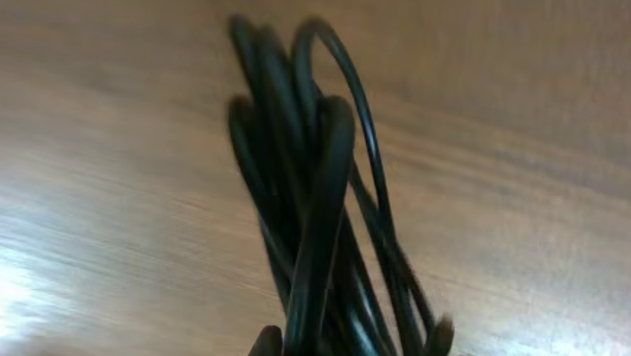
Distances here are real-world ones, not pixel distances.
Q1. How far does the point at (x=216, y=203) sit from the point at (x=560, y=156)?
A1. about 22.7 cm

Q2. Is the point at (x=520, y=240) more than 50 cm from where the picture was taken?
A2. no

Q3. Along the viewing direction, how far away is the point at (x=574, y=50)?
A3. about 29.1 cm

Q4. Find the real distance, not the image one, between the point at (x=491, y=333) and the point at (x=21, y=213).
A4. about 35.1 cm

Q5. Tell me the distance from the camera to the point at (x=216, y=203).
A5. about 33.1 cm

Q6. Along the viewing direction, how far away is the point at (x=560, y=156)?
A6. about 29.9 cm

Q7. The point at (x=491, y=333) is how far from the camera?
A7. about 31.8 cm

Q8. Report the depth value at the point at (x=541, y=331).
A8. about 31.4 cm

